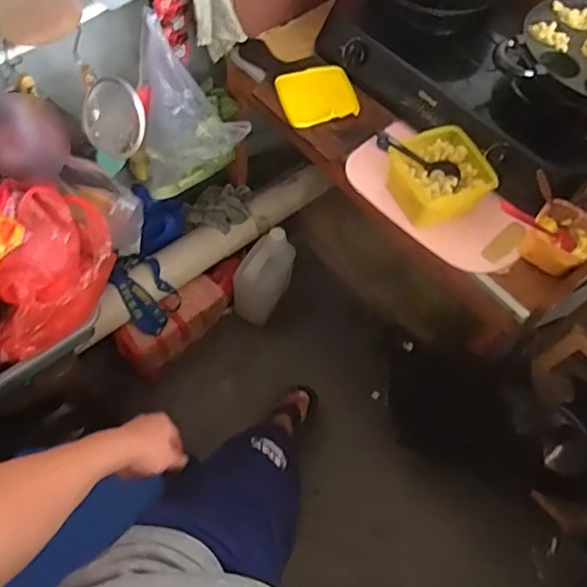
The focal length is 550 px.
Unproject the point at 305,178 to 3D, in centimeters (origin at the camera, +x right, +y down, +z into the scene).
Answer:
(3.4, -33.0, 157.2)

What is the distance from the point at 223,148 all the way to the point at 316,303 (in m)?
0.64

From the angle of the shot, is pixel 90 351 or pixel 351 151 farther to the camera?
pixel 90 351

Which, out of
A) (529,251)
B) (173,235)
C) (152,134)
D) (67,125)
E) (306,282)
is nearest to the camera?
(529,251)

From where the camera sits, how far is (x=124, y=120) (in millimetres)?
1076

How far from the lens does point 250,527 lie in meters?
0.73

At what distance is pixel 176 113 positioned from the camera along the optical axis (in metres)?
1.11

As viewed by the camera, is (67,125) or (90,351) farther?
(90,351)

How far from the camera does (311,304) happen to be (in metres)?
1.66

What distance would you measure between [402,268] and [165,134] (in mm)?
741

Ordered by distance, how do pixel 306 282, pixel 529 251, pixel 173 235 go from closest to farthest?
pixel 529 251
pixel 173 235
pixel 306 282

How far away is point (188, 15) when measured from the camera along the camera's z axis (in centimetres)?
102.8

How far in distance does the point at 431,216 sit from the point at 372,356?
762mm

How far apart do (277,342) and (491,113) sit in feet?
2.96

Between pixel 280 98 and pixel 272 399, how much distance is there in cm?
94.4

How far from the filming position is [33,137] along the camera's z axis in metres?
0.98

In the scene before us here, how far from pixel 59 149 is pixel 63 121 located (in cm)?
5.3

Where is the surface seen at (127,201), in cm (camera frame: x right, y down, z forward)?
(-30.2, -16.8, 97.9)

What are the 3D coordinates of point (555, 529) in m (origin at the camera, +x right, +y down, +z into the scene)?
(0.631, 0.569, 1.380)

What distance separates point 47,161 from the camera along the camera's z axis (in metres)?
1.02

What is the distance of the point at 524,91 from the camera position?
3.341 ft

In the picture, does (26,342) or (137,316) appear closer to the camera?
(26,342)

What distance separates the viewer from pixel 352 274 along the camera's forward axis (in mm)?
1611
